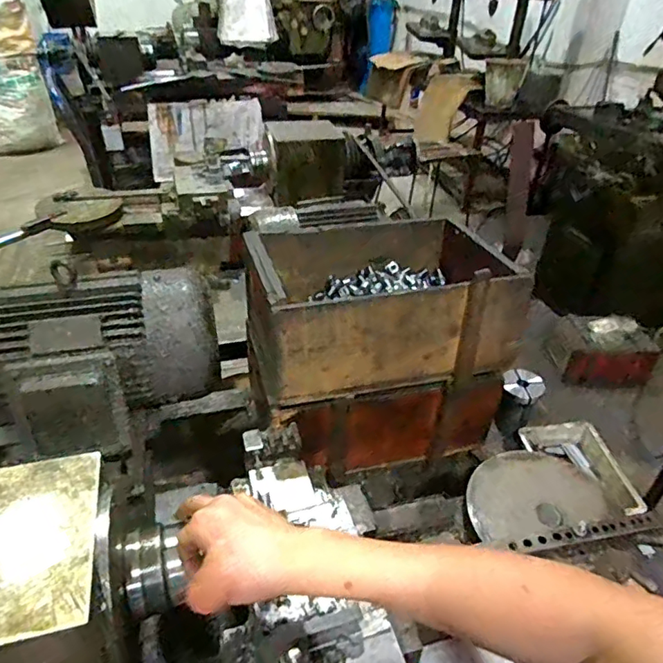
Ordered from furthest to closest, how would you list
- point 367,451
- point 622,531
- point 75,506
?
point 367,451, point 622,531, point 75,506

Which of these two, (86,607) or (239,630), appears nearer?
(86,607)

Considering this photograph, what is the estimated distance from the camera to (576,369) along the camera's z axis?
231.3 cm

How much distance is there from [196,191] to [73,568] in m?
0.997

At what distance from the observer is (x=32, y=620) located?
0.356m

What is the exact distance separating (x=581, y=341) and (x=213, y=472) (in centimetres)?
162.1

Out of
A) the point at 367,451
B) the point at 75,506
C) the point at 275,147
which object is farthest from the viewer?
the point at 275,147

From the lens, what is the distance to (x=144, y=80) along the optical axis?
2.358 metres

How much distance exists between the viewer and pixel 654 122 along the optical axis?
90.58 inches

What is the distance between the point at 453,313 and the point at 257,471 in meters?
0.324

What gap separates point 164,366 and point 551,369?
1924 mm

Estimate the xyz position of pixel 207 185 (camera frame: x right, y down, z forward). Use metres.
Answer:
(-0.298, -0.350, 1.275)

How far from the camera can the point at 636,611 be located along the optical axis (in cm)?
32.5

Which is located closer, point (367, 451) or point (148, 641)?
point (148, 641)

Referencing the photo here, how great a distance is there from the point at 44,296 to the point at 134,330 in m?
0.123

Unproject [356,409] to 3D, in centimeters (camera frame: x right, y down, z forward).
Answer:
(3.5, 10.8, 73.6)

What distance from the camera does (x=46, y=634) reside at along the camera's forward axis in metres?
0.353

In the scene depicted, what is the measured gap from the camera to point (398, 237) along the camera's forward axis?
0.872 metres

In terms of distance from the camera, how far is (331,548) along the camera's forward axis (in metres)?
0.392

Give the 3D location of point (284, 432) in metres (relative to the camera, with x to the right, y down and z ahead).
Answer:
(-0.058, 0.126, 0.660)

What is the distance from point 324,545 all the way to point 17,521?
0.802 ft

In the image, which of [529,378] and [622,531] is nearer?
[622,531]

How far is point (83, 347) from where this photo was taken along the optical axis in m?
0.668
